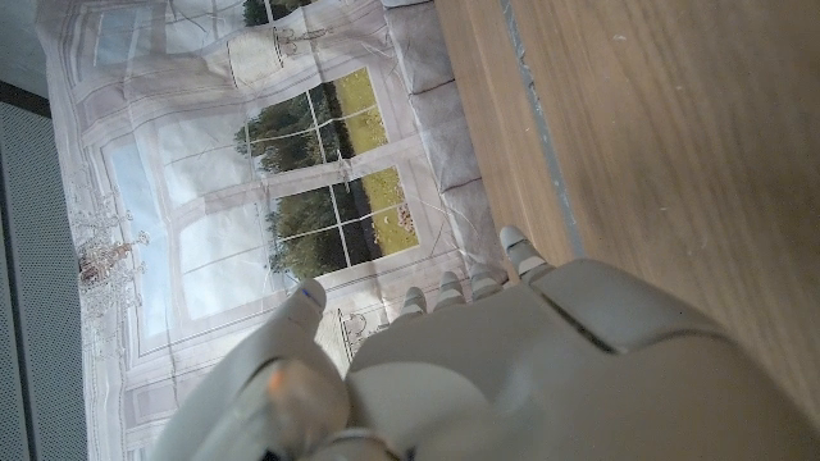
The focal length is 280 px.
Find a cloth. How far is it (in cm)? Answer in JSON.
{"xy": [437, 104], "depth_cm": 53.5}
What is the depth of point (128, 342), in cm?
53.2
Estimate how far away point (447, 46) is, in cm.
51.2
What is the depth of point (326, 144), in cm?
54.1
